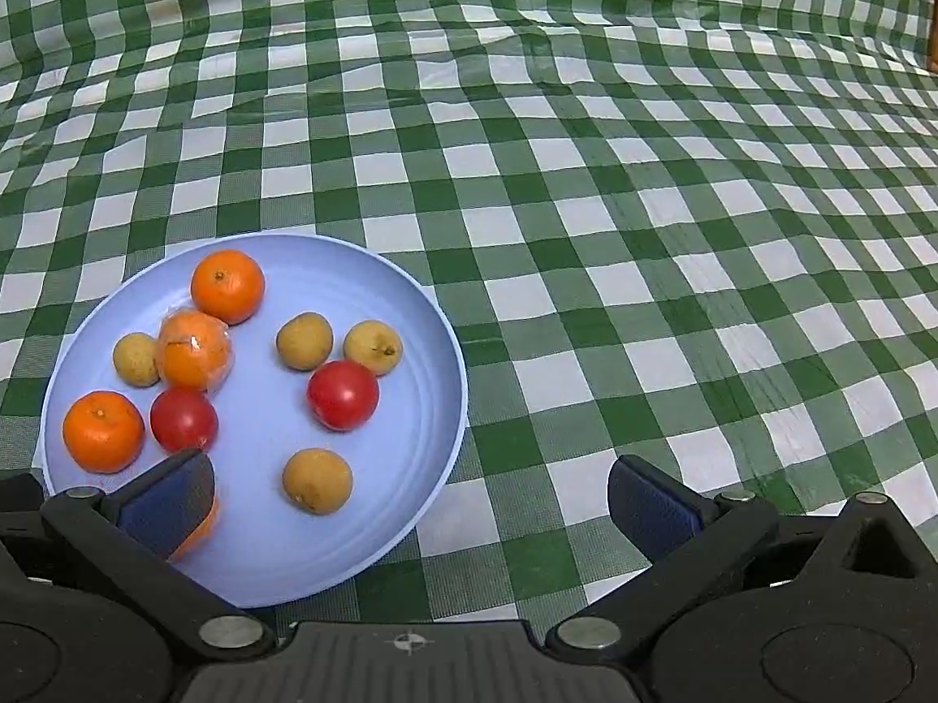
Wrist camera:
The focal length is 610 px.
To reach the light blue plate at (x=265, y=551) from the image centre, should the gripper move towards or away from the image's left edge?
Towards

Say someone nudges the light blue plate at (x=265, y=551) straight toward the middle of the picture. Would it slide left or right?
Right

